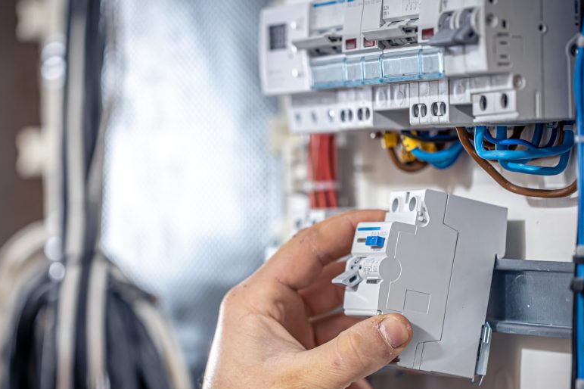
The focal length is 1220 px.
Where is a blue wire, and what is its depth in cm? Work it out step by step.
Location: (524, 155)
Edge pixels: (474, 144), (569, 156)
Size in the image = sqrt((569 - 474)**2 + (156 - 144)**2) = 96 px
Actual size ~ 4.5 cm
Distance from the camera = focal length * actual size / size in the image = 1220 * 4.5 / 96 = 57.2 cm
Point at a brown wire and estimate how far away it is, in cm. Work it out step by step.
Location: (504, 180)
Edge pixels: (455, 130), (567, 195)
Size in the image = sqrt((567 - 455)**2 + (195 - 130)**2) = 129 px
Actual size ~ 6.3 cm
Distance from the camera = focal length * actual size / size in the image = 1220 * 6.3 / 129 = 59.6 cm
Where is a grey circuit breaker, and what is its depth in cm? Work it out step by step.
Location: (430, 276)
Edge pixels: (414, 191), (448, 374)
Size in the image = sqrt((448 - 414)**2 + (374 - 191)**2) = 186 px
Actual size ~ 8.6 cm
Distance from the camera = focal length * actual size / size in the image = 1220 * 8.6 / 186 = 56.4 cm
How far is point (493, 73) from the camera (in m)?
0.55
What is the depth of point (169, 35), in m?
0.88
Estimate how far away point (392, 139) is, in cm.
64.0
